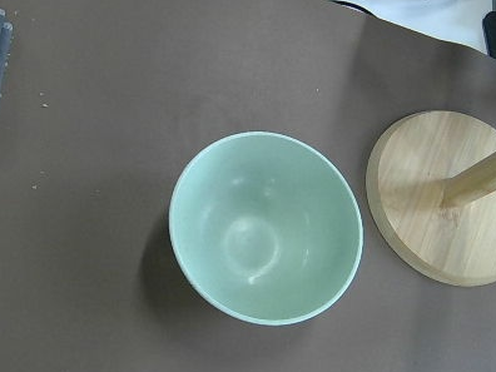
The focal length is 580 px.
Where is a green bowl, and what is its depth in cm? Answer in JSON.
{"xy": [266, 219], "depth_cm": 43.7}
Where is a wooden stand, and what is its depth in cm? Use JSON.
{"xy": [452, 191], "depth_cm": 46.1}
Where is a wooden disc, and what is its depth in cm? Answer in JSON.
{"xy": [471, 244], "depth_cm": 46.1}
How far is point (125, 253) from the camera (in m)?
0.425
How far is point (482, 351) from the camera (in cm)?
44.4
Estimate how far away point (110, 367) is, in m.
0.397
